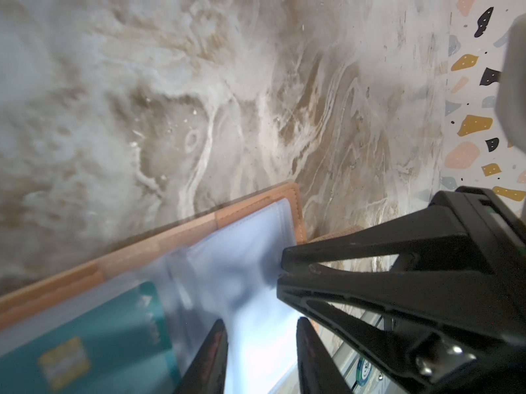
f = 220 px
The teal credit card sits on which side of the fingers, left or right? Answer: Should be left.
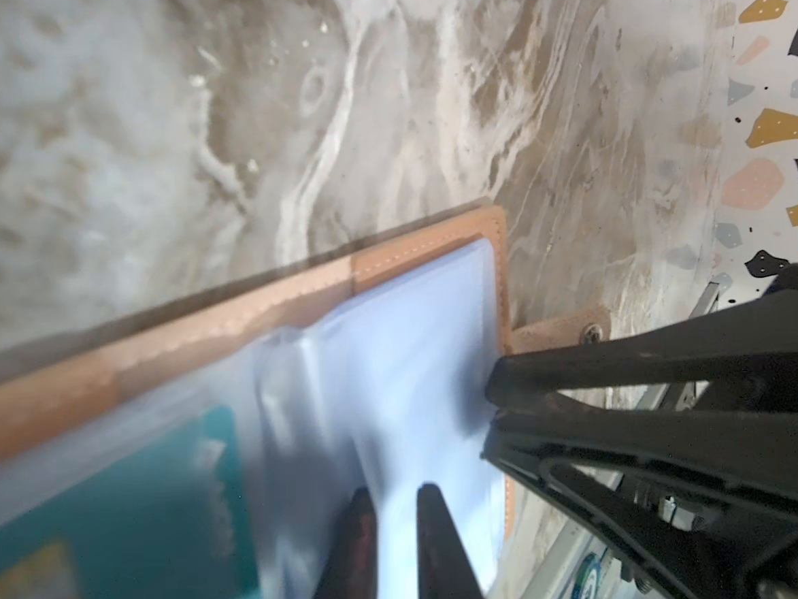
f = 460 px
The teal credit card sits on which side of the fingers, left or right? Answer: Should be left.
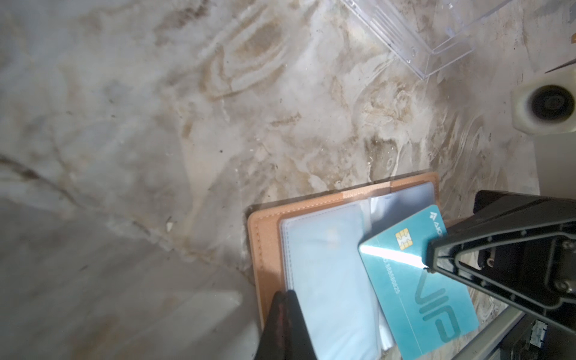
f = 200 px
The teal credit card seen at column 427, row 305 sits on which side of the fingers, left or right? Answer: Should be right.
